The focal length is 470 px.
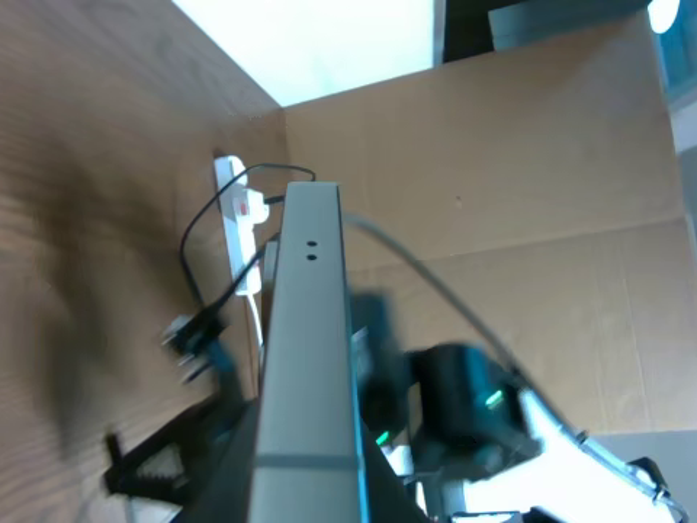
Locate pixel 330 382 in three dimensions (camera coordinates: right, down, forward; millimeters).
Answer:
(-3, 20, 78)

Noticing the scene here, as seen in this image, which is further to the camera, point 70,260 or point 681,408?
point 681,408

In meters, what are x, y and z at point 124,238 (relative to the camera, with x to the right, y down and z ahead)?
(-0.220, -0.022, 0.446)

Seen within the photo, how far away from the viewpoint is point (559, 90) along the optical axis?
40.50 inches

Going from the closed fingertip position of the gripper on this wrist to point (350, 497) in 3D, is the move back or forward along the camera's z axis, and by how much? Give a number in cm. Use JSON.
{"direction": "back", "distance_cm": 3.1}

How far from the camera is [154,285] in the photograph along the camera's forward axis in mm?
490

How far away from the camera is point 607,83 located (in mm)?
1011

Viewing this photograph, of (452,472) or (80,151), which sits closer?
(452,472)

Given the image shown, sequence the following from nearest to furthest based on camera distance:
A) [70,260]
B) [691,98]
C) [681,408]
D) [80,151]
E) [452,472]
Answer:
[452,472] → [70,260] → [80,151] → [681,408] → [691,98]

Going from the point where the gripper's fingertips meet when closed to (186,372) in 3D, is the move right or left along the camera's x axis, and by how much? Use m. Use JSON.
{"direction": "left", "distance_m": 0.103}

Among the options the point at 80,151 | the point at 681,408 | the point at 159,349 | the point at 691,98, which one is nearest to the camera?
the point at 80,151

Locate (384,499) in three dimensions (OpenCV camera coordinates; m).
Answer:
(0.005, 0.031, 0.063)

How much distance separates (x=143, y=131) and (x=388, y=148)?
681 millimetres

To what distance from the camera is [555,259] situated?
1037mm

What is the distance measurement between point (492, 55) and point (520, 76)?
0.246 feet

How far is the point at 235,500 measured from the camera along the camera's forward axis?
6.5 centimetres

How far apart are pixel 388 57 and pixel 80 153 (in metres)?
0.744

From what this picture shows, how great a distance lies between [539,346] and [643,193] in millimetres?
376

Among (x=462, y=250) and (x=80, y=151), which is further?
(x=462, y=250)

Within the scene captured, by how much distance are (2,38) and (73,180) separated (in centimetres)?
11.5

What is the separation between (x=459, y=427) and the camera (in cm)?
28.2

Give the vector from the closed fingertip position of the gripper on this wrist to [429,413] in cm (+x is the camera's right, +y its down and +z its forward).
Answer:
(5.8, 6.1, 20.4)

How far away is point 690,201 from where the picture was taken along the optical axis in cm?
380.3

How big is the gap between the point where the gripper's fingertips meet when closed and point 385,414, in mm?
192

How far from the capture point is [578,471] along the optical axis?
326 millimetres

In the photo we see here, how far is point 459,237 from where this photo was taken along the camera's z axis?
3.518 ft

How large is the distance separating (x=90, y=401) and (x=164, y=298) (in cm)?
15.4
